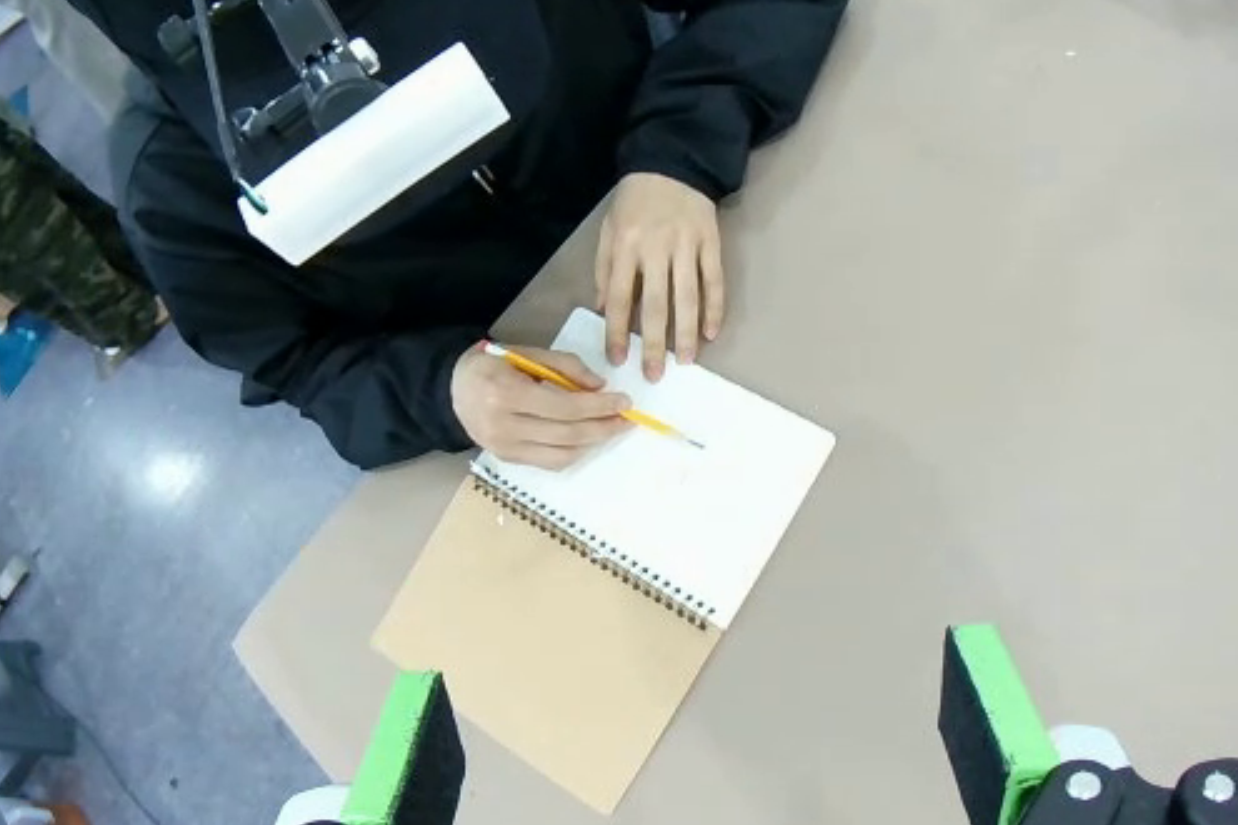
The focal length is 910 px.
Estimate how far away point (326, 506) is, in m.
1.673
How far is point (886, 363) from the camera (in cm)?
56.8
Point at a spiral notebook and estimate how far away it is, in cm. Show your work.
Location: (573, 596)
Edge pixels: (485, 731), (707, 374)
Size in the image = √((707 - 485)² + (731 - 374)²) = 420 px
Real size ≈ 28.1 cm
Depth = focal length · real size / size in the image = 910 · 28.1 / 420 = 60.9 cm
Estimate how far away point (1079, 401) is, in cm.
52.2
